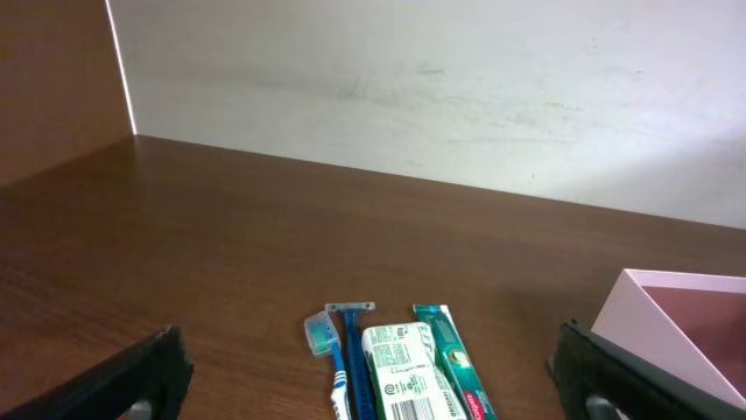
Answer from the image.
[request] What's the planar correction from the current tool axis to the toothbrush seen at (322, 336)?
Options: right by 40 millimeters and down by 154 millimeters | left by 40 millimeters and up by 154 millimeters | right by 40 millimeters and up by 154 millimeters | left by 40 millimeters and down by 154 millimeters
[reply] left by 40 millimeters and down by 154 millimeters
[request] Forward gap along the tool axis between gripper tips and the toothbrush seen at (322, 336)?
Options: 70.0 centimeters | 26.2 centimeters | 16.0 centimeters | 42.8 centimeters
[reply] 16.0 centimeters
